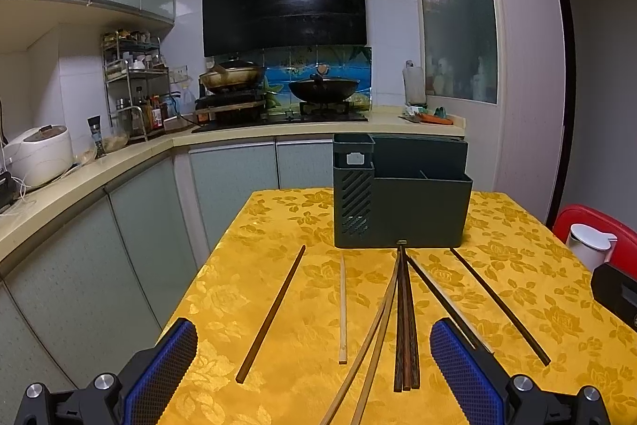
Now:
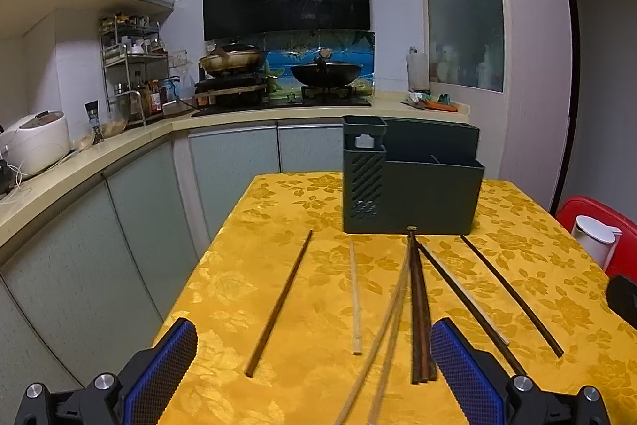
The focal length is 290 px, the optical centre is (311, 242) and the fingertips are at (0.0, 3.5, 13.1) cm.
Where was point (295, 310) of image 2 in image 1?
[286, 322]
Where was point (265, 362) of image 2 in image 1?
[255, 370]
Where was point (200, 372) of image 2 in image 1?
[194, 378]
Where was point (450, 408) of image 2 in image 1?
[433, 416]
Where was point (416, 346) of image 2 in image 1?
[400, 356]
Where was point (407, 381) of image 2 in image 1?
[390, 390]
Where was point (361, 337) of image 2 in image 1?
[347, 347]
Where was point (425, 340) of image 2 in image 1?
[409, 350]
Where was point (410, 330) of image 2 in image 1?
[395, 340]
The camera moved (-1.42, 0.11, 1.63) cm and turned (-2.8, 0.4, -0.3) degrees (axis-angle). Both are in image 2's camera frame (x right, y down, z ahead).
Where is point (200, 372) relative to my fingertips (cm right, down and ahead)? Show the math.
In image 1: (194, 378)
Lens distortion: too large to triangulate
Depth by eye: about 23.5 cm
Right of the camera: about -10.3 cm
Down from the camera: about 12.0 cm
From the fingertips = (right, down, depth) - fingertips = (-10.3, 12.0, 23.5) - (0.0, 3.5, 13.1) = (-10.3, 8.5, 10.4) cm
Is that point where the fingertips would close? no
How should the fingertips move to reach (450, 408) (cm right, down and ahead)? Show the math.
In image 1: (433, 416)
Lens distortion: too large to triangulate
Depth by eye: about 19.2 cm
Right of the camera: about 11.7 cm
Down from the camera: about 13.9 cm
From the fingertips = (right, down, depth) - fingertips = (11.7, 13.9, 19.2) - (0.0, 3.5, 13.1) = (11.7, 10.4, 6.1) cm
Is that point where the fingertips would close? no
